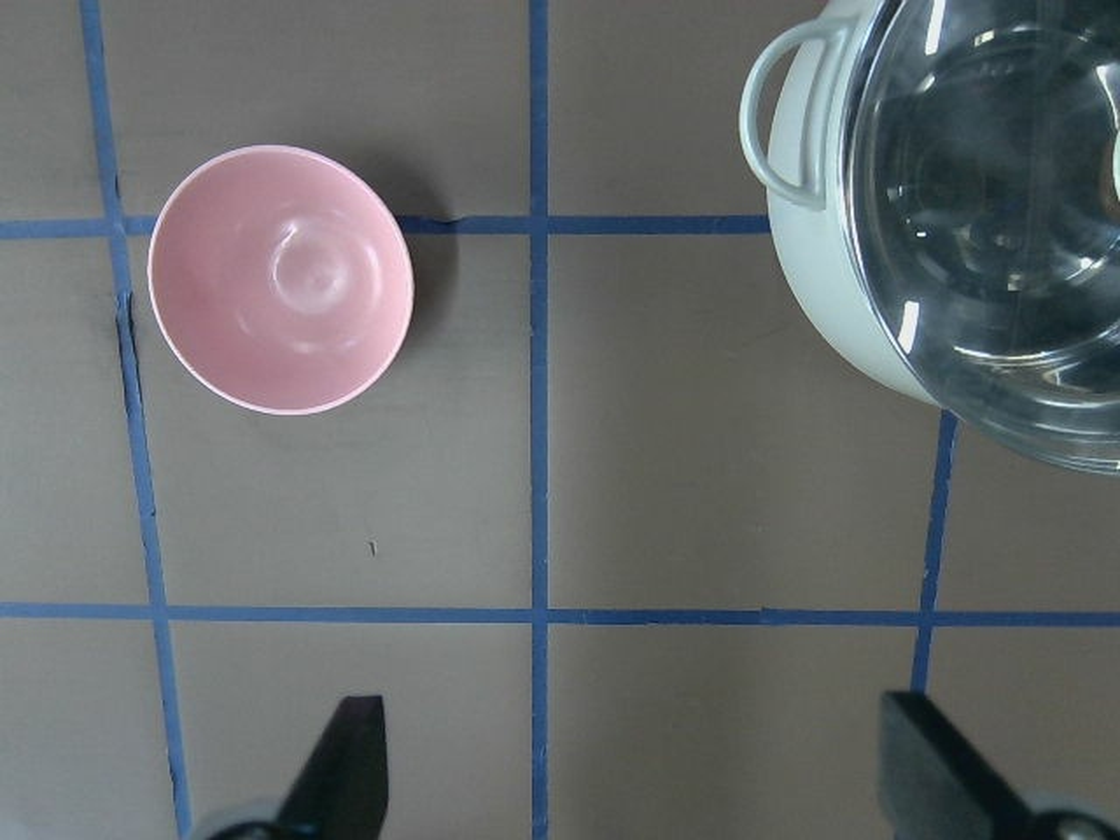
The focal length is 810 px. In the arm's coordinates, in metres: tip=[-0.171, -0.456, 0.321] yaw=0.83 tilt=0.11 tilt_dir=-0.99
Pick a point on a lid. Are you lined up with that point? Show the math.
Lid: pixel (982, 153)
Going straight down, the gripper lands at: (600, 405)
Error right in the picture ≈ 0.189 m
Error up in the picture ≈ 0.135 m
Picture right, in the arm's axes = (cos(yaw), sin(yaw)) = (cos(0.83), sin(0.83)) = (0.675, 0.738)
Picture up, in the arm's axes = (-sin(yaw), cos(yaw)) = (-0.738, 0.675)
Move = error right × picture right + error up × picture up = 0.189 × (0.675, 0.738) + 0.135 × (-0.738, 0.675) = (0.028, 0.231) m
Goal = tip + move = (-0.171, -0.456) + (0.028, 0.231) = (-0.143, -0.225) m
Length of the move = √(0.028² + 0.231²) = 0.233 m
Lined up (within 0.02 m)? 0.233 ≥ 0.02, so no
